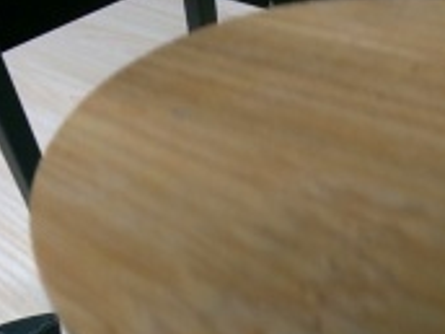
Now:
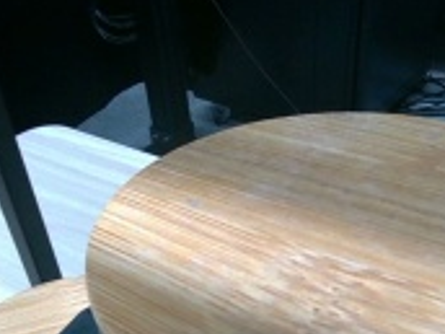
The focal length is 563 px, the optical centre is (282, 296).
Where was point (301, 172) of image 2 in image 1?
moved
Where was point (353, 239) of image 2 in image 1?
moved
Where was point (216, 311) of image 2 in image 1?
moved
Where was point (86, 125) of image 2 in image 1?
hidden
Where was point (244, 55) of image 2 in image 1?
out of view
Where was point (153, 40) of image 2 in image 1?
out of view
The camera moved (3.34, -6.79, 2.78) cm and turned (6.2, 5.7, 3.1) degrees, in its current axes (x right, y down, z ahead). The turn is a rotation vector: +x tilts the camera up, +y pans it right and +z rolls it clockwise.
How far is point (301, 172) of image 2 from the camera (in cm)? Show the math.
In image 1: it moved, so can't triangulate
Depth by eye ≈ 7.8 cm
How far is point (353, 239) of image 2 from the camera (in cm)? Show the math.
In image 1: it moved, so can't triangulate
Depth by eye ≈ 6.7 cm
